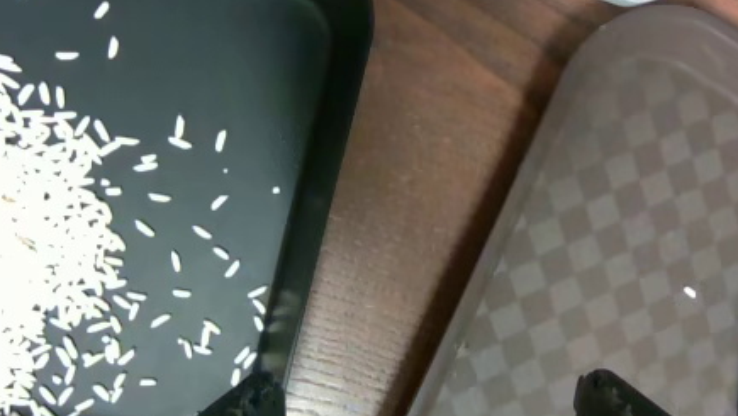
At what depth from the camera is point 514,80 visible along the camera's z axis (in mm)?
199

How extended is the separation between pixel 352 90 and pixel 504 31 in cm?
6.6

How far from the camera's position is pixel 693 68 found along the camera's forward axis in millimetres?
202

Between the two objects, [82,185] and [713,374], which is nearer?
[82,185]

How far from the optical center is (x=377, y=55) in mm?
193

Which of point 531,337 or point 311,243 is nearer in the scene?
point 311,243

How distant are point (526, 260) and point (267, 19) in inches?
4.94

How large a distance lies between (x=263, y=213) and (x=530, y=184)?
0.10 meters

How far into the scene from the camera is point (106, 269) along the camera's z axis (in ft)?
0.61

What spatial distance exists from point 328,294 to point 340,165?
0.05 metres

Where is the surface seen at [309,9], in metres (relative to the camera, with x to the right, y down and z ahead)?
(-0.019, -0.066, 0.184)

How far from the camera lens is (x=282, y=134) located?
18.9 centimetres

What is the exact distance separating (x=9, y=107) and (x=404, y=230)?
13.0 cm

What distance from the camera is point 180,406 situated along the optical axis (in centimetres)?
19.5

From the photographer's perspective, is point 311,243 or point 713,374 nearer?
point 311,243

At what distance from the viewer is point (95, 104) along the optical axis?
0.18m

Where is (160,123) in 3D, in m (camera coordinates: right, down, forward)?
(-0.066, -0.027, 0.184)

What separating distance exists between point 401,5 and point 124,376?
0.16m

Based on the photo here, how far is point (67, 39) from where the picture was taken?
0.18 m

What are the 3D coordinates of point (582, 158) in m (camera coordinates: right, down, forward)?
(0.082, -0.019, 0.202)

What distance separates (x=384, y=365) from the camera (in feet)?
0.68
